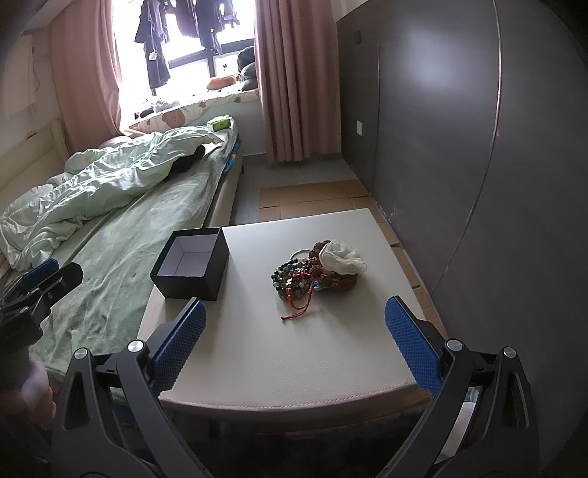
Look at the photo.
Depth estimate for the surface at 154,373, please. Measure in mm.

56 millimetres

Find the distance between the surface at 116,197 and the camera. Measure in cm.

62.0 centimetres

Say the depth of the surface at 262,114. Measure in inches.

62.9 inches

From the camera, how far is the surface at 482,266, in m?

0.475 metres

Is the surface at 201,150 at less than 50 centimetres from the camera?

No

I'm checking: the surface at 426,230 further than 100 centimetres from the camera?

No

